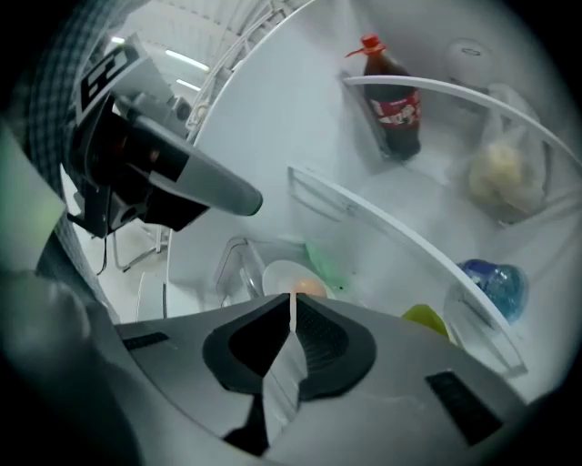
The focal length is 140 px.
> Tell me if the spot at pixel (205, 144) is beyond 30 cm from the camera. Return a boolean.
False
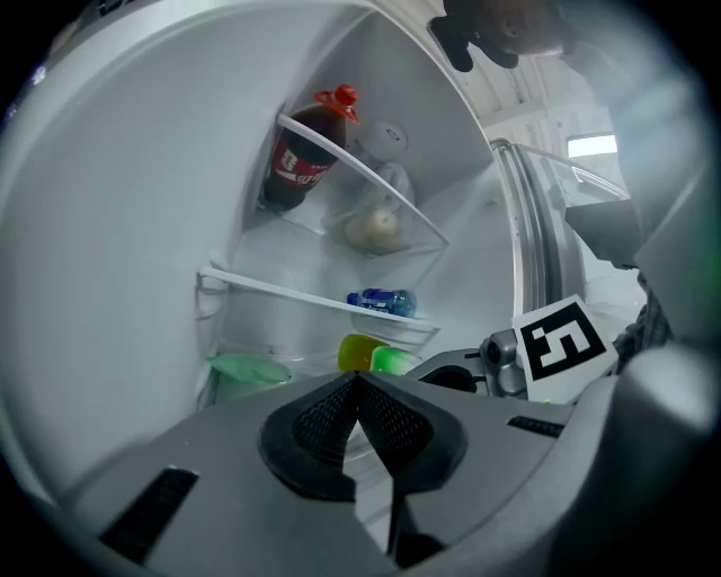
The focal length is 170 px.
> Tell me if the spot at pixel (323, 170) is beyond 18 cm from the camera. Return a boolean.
True
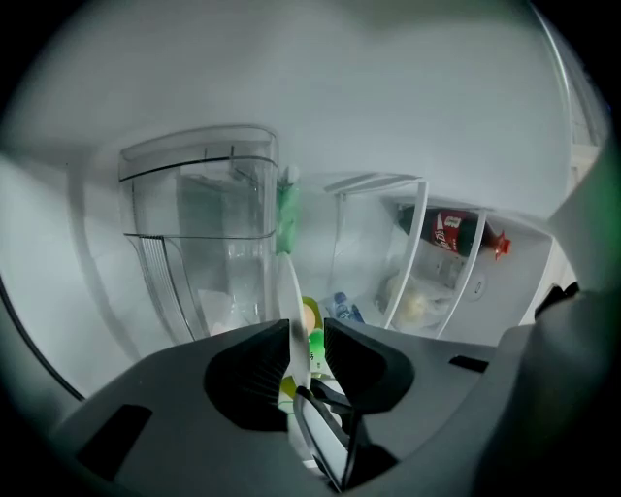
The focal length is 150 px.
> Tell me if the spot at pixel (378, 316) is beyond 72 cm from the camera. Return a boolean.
False
